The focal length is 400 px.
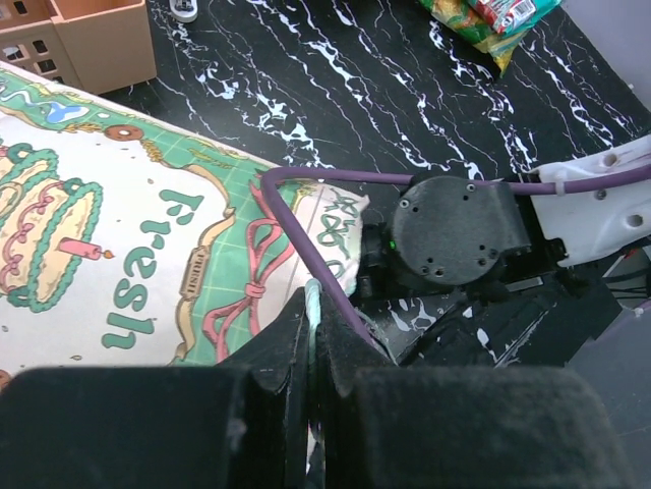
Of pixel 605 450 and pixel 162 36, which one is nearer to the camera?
pixel 605 450

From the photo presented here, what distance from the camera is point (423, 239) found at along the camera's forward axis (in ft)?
0.64

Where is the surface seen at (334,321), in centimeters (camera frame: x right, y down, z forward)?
(0.4, 2.0, 10.7)

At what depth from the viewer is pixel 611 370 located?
17.60 inches

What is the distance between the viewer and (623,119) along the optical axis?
1.851ft

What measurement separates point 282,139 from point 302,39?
133mm

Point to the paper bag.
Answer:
[121, 245]

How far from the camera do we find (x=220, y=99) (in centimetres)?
40.4

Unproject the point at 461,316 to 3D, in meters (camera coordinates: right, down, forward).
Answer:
(0.150, 0.072, 0.416)

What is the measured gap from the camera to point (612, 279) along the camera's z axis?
1.568 ft

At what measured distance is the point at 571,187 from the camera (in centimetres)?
22.2

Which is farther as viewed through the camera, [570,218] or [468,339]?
[468,339]

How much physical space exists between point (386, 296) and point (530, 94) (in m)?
0.42

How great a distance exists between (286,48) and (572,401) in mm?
476

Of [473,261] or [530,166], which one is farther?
[530,166]

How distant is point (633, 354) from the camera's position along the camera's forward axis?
1.514 ft

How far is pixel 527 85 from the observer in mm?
530

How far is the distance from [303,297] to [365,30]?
44.9 centimetres
